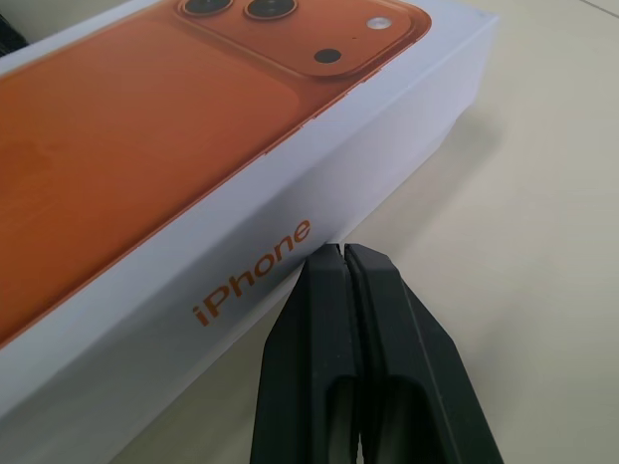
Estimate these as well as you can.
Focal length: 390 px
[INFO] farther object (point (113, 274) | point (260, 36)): point (260, 36)
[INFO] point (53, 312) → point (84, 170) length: 3 centimeters
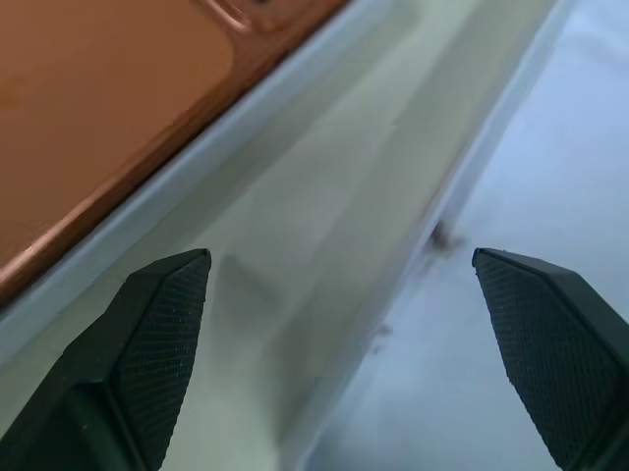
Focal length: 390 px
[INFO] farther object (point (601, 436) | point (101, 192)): point (101, 192)
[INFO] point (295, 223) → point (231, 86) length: 4 centimeters
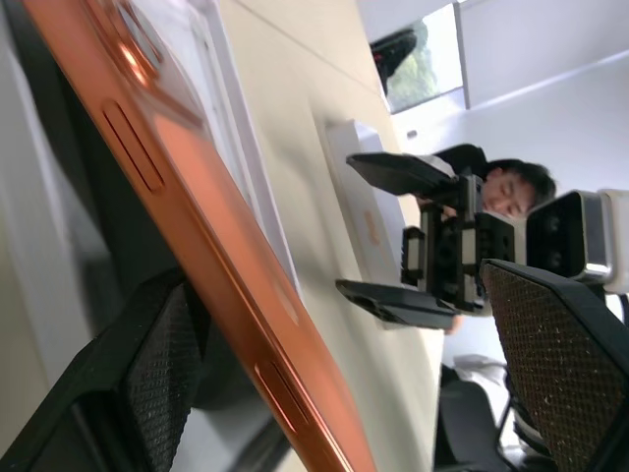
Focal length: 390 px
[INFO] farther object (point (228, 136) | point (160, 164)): point (228, 136)
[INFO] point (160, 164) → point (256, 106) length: 17 centimeters
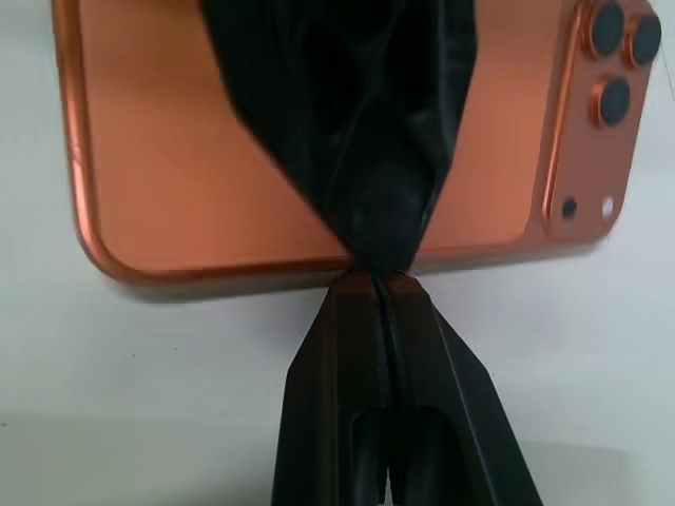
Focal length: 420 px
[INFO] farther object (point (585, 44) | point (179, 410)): point (585, 44)
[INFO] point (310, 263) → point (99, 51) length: 6 centimeters
